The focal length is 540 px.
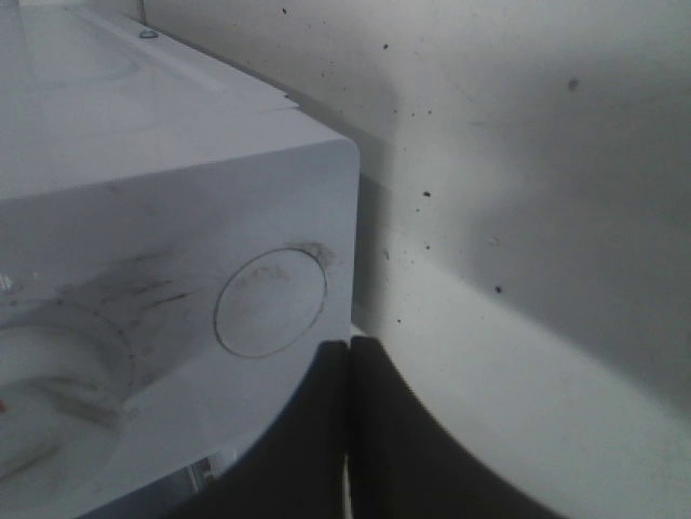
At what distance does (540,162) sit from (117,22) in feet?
0.897

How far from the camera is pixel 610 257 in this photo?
0.111 metres

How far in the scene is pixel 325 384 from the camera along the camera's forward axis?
0.094 m

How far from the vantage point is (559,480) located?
138mm

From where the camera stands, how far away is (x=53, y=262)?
11.3 centimetres

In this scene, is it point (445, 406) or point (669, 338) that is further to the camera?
point (445, 406)

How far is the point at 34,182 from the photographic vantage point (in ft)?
0.358

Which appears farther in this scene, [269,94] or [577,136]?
[269,94]

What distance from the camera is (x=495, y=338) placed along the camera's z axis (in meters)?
0.146

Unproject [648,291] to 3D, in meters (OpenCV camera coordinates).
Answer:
(0.059, 0.010, 0.106)

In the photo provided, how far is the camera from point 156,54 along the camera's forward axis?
0.746 feet

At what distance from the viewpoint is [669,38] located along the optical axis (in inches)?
3.59

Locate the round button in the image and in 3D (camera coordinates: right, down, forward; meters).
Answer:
[270,302], at (-0.021, 0.018, 0.150)

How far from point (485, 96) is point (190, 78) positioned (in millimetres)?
112

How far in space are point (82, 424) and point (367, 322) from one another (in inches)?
4.18

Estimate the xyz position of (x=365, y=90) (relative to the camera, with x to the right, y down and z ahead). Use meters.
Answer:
(0.006, -0.046, 0.167)

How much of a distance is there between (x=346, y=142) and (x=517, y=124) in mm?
45
